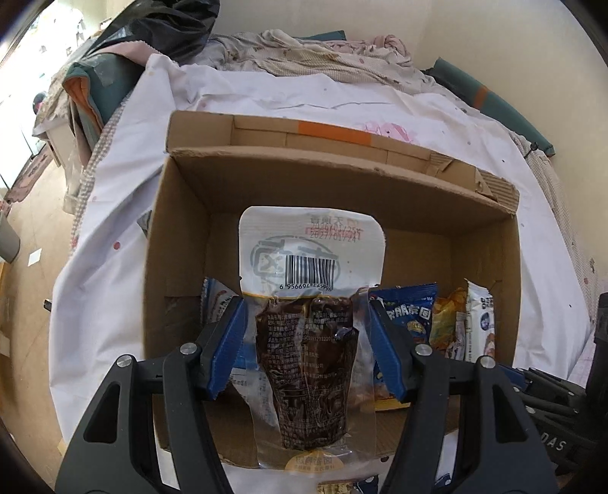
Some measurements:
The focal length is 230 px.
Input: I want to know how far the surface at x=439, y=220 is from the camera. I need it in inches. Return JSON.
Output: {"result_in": 7.8}
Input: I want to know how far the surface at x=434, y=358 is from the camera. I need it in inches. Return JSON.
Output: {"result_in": 2.7}
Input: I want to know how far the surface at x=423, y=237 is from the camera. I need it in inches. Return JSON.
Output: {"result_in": 9.5}
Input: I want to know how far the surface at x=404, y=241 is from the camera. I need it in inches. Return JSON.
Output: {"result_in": 9.3}
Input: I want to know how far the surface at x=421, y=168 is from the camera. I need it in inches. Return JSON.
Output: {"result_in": 11.9}
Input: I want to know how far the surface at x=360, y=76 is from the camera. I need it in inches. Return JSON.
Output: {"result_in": 24.3}
